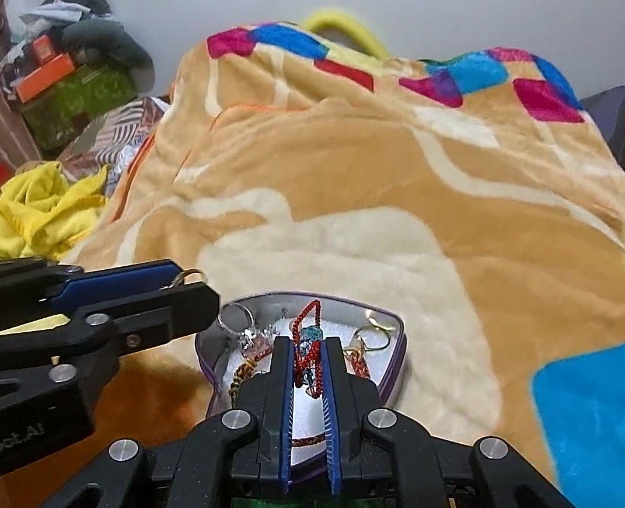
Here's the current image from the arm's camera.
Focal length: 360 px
Prompt: From the camera, how far is the surface at <363, 411>?
Response: 3.3 inches

Prompt: From the camera, how far is the surface at <389, 465>?
Response: 2.7 inches

Prompt: From the camera, how far is the surface at <379, 0>?
Response: 42.5 inches

Prompt: From the camera, how far is the surface at <128, 11>?
Response: 49.9 inches

Prompt: From the camera, how far is the surface at <474, 240>?
Response: 8.8 inches

Prompt: From the camera, how far is the surface at <367, 293>?
Response: 8.3 inches

Prompt: I'm wondering how far the surface at <389, 465> is from the surface at <128, 11>.
Response: 75.6 inches

Prompt: Depth reading at the surface at <132, 260>?
Response: 9.9 inches

